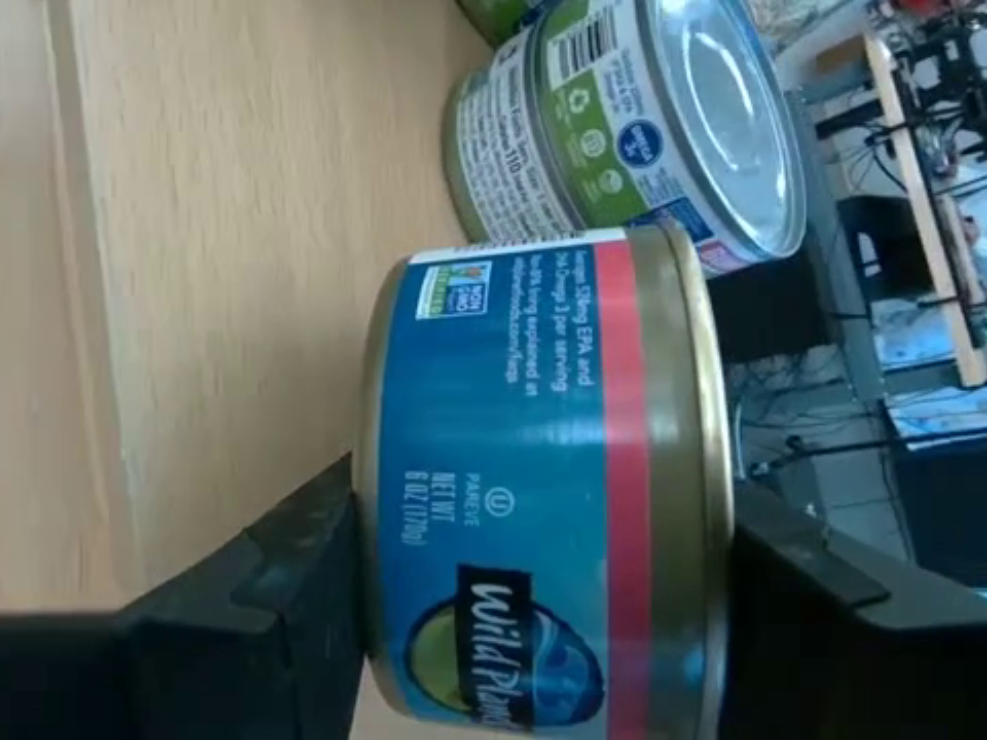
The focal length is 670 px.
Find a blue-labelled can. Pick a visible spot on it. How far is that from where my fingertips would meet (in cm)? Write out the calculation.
Where the fingertips would meet: pixel (499, 485), depth ~ 10.9 cm
Blue-labelled can: pixel (552, 494), depth ~ 7.7 cm
Ahead = object depth - fingertip depth = 7.7 - 10.9 = -3.2 cm
Right of the fingertips ~ 0.3 cm
Down from the fingertips ~ -0.4 cm
Straight-line distance = sqrt(ahead**2 + right**2 + down**2) = sqrt((-3.2)**2 + 0.3**2 + (-0.4)**2) = 3.2 cm
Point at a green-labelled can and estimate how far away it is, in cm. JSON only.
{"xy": [634, 118], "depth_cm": 14.6}
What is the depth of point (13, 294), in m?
0.23
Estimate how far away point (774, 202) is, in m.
0.17
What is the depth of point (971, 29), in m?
2.61
